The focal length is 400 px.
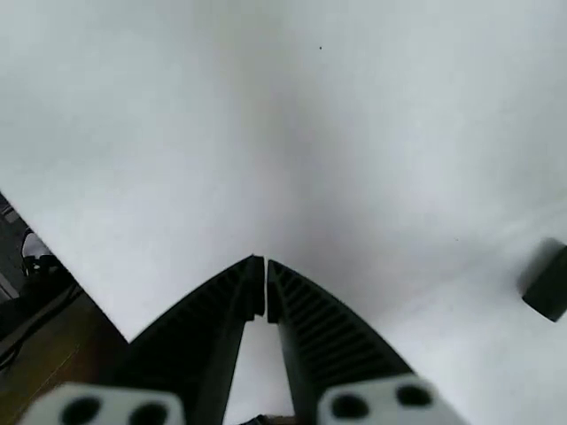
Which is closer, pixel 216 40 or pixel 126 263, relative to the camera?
pixel 216 40

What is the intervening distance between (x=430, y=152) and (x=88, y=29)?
16.2cm

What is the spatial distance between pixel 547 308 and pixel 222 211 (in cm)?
16.2

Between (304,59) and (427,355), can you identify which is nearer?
(304,59)

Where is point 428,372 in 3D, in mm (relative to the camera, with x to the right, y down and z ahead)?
(77, 86, 215)

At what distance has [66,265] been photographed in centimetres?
20.4

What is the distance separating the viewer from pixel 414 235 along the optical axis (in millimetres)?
196

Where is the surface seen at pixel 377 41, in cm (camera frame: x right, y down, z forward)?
(4.0, -7.4, 17.4)

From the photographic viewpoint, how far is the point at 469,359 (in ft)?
0.70

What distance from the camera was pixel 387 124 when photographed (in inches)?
7.21

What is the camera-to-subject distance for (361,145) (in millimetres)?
186

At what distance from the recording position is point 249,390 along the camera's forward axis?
218 millimetres

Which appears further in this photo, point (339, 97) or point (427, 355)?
point (427, 355)

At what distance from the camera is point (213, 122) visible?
7.23 inches

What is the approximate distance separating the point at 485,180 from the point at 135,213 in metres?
0.17

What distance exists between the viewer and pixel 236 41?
0.17 meters

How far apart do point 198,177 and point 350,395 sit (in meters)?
0.14

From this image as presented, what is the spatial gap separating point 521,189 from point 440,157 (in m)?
0.04

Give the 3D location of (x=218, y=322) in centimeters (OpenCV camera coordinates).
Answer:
(-1.7, 2.8, 10.1)

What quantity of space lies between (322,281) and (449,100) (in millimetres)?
104

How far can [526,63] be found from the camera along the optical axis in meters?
0.18
